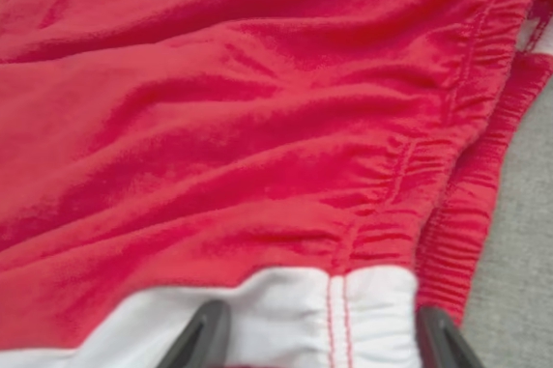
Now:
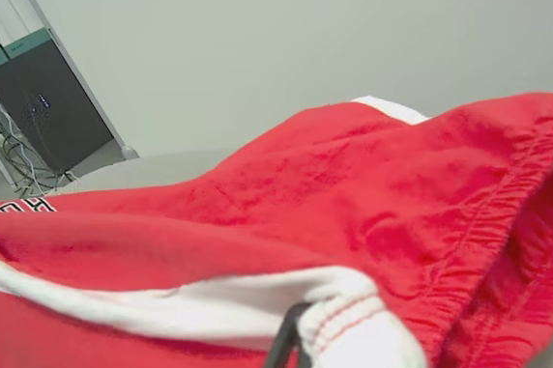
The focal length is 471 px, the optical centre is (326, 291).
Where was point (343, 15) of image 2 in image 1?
out of view
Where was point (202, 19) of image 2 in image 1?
out of view
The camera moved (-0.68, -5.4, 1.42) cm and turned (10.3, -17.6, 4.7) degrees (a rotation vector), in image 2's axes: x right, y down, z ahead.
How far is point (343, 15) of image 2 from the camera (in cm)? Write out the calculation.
In image 1: out of view, so can't triangulate
Depth by eye ~ 59.4 cm
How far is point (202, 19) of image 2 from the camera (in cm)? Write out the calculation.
In image 1: out of view, so can't triangulate
Depth by eye ~ 71.0 cm
